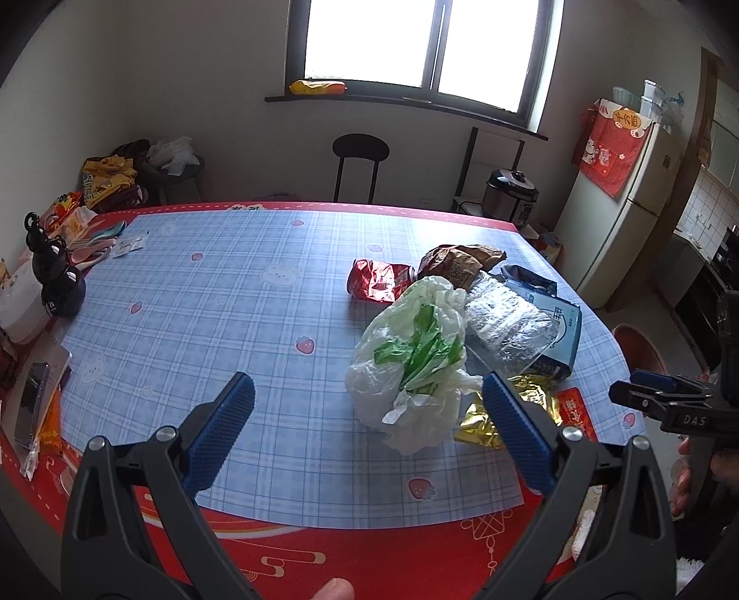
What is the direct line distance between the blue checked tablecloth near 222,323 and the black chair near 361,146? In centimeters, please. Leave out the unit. 101.5
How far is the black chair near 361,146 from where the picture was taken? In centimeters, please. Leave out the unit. 110.8
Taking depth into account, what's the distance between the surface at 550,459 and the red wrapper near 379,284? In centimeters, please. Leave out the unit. 37.9
